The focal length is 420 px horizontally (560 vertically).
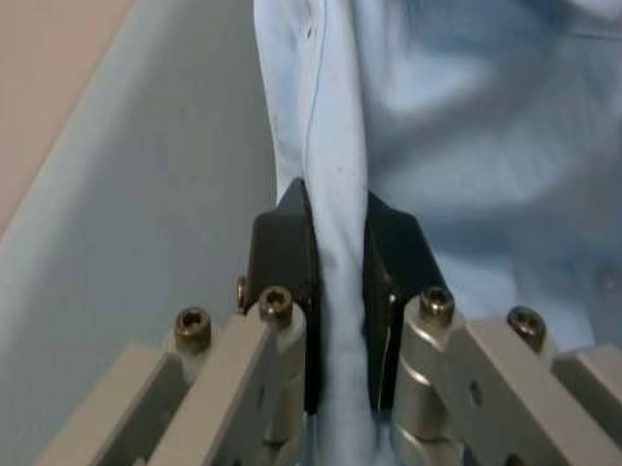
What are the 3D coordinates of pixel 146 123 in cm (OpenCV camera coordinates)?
(-24.8, -12.4, 60.2)

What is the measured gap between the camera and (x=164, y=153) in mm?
621

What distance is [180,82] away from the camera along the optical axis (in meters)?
0.653

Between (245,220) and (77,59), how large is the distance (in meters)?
0.338

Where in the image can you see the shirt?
(482, 95)

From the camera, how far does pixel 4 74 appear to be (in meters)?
0.529

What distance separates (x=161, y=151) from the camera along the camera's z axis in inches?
24.29

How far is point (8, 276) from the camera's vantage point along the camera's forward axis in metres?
0.465

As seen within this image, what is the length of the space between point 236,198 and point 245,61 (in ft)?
0.655

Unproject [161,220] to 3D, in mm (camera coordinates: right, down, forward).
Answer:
(-226, -15, 611)

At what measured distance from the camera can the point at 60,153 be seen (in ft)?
1.804

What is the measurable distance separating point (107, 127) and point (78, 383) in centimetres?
26.3

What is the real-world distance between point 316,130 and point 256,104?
26.63 inches

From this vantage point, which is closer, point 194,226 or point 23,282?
point 23,282

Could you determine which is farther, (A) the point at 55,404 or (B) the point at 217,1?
(B) the point at 217,1

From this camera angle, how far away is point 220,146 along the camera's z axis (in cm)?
71.4

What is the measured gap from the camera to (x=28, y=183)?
554 millimetres
